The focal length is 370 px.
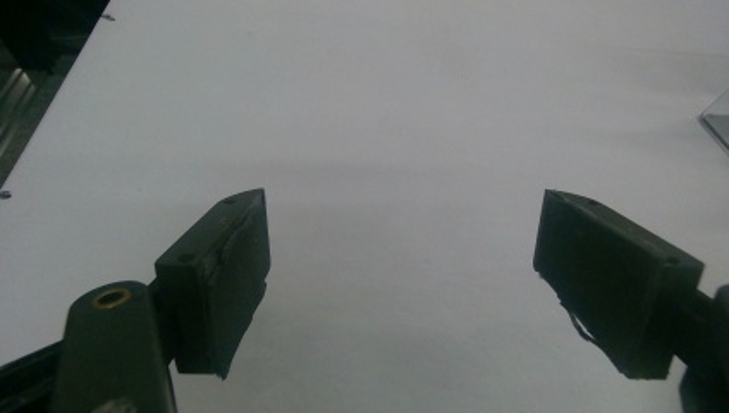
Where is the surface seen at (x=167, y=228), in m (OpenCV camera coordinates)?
(-0.074, 0.008, 0.140)

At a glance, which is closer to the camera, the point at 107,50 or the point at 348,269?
the point at 348,269

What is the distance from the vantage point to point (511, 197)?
172 mm

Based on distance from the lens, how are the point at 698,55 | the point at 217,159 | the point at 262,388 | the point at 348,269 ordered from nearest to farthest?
the point at 262,388
the point at 348,269
the point at 217,159
the point at 698,55

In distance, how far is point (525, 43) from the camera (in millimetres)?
259

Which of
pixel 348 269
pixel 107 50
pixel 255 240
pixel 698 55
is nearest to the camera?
pixel 255 240

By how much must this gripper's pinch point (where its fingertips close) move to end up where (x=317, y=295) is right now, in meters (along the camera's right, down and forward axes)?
(-0.027, 0.029, 0.021)

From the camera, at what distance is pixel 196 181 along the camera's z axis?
154mm

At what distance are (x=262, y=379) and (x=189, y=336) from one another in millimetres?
56

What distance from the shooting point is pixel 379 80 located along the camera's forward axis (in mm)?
210

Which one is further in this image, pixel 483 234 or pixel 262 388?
pixel 483 234

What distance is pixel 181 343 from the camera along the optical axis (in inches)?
2.67

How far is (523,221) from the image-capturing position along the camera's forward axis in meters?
0.17

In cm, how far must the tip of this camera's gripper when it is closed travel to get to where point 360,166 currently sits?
6.4

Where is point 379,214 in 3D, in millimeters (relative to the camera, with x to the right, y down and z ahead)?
(6, 3, 157)

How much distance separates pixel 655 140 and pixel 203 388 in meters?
0.26

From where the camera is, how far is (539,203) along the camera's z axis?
0.564 feet

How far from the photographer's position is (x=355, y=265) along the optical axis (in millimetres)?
141

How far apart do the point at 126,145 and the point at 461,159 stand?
0.15 metres

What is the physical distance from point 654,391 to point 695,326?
0.283ft

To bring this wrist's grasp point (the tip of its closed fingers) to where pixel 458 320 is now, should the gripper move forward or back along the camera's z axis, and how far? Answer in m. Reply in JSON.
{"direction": "forward", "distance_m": 0.022}

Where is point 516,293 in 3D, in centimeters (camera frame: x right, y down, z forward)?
(5.8, 3.3, 14.3)

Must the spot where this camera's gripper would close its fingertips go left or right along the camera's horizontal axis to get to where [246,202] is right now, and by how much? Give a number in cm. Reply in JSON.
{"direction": "left", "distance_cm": 3.8}

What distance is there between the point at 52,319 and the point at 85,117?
94mm

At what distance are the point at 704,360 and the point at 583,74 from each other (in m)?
0.23

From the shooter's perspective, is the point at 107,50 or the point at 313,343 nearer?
the point at 313,343

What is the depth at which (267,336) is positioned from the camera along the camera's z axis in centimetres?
12.3
